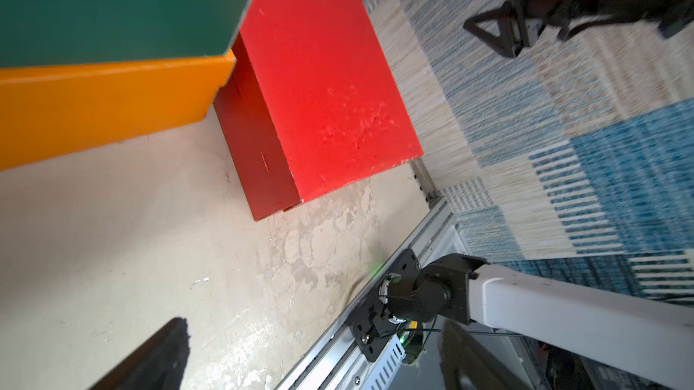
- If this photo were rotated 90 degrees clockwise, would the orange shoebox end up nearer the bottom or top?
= top
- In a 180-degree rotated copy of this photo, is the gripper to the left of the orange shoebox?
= yes
